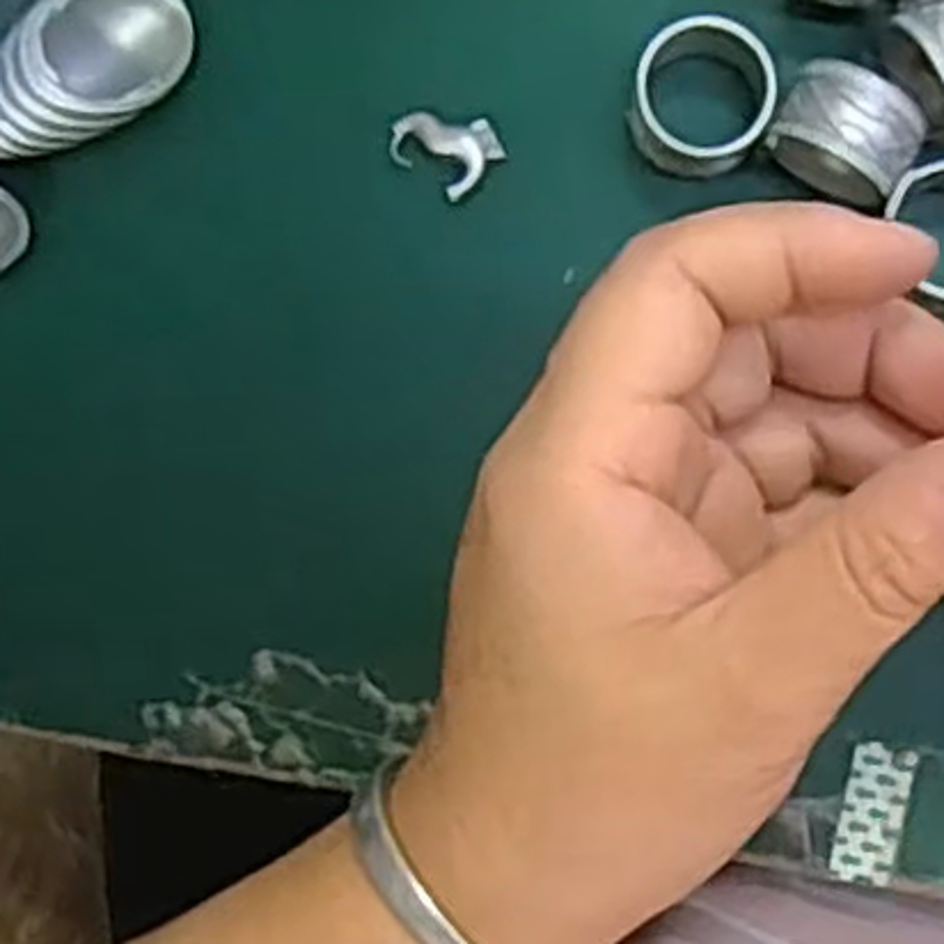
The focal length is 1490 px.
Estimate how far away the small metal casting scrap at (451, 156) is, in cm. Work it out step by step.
Endpoints: (396, 118), (485, 183)
Actual size ~ 2.2 cm
Size in pixels = sqrt((485 - 396)**2 + (183 - 118)**2) = 110 px
Distance = focal length * actual size / size in pixels = 1490 * 2.2 / 110 = 29.8 cm
